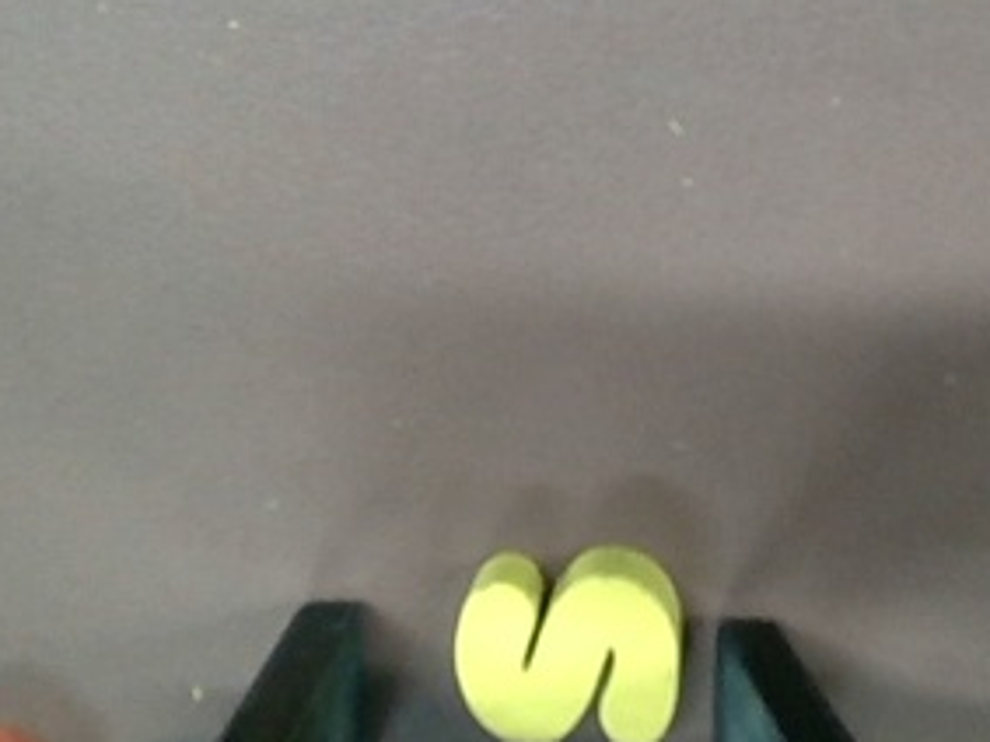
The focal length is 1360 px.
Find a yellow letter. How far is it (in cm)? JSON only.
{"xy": [533, 663], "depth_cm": 14.7}
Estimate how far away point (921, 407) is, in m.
0.150
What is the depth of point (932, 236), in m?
0.147
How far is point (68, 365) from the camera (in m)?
0.156
